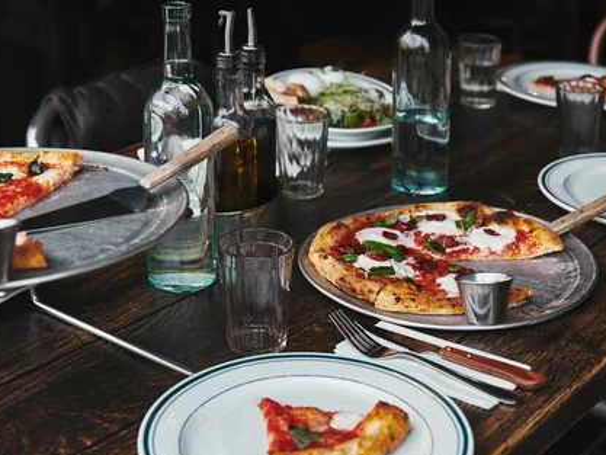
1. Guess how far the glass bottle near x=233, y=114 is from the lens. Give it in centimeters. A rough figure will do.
Approximately 171 centimeters.
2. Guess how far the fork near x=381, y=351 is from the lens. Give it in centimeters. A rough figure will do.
Approximately 153 centimeters.
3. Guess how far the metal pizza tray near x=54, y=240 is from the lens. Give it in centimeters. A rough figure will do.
Approximately 140 centimeters.
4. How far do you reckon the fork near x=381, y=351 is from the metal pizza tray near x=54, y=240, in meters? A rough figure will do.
Approximately 0.33 meters.
